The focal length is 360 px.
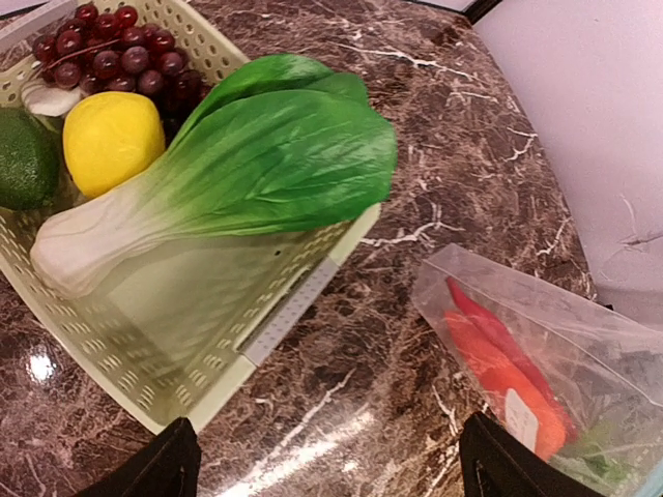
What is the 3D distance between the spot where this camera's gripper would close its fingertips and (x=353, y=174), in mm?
137

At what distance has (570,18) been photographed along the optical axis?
1.579 feet

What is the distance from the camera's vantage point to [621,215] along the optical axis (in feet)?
1.77

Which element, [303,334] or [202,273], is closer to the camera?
[202,273]

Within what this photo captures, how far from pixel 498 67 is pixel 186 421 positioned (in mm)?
764

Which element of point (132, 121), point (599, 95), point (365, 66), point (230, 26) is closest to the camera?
point (132, 121)

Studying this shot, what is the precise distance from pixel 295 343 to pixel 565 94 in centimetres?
70.0

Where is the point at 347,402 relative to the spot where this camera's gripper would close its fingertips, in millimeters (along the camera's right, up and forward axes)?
(19, -79, 198)

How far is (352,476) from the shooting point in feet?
0.90

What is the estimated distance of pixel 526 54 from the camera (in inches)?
23.21

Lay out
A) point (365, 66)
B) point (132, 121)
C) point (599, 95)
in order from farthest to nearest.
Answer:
1. point (599, 95)
2. point (365, 66)
3. point (132, 121)

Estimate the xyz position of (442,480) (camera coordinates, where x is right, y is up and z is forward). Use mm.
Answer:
(130, -249, 312)

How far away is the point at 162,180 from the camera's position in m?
0.18

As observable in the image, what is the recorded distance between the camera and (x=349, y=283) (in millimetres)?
319

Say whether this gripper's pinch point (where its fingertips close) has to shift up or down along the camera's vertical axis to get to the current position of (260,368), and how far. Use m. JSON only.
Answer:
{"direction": "down", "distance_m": 0.039}

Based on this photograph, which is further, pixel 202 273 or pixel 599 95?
pixel 599 95

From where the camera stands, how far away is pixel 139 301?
0.765ft

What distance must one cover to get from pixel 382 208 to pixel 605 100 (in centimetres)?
56.0

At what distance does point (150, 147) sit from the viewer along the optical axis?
0.20 metres

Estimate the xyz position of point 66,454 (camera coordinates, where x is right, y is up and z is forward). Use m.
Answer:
(-0.187, -0.149, 0.182)

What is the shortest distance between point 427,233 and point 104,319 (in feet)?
1.05

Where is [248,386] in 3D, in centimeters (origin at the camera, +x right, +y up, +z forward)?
(-5.8, -10.6, 25.8)

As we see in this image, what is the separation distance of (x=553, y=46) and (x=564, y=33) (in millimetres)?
37

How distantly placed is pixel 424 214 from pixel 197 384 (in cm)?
29.2

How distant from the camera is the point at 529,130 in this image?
0.57 meters

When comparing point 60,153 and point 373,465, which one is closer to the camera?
point 60,153

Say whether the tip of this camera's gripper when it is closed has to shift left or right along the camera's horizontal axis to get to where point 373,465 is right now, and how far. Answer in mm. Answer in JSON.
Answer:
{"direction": "right", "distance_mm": 44}
